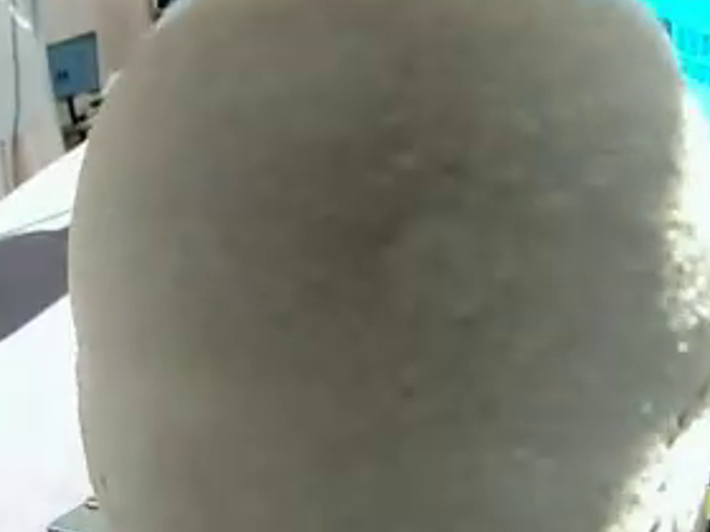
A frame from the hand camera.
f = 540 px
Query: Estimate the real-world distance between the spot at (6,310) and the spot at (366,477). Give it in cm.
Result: approx 27.4 cm
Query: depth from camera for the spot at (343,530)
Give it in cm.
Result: Its depth is about 4.6 cm.
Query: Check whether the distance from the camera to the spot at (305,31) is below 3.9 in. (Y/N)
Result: Y
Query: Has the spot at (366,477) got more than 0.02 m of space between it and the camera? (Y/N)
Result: Y
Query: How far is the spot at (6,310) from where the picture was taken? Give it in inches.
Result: 9.6 in or so.
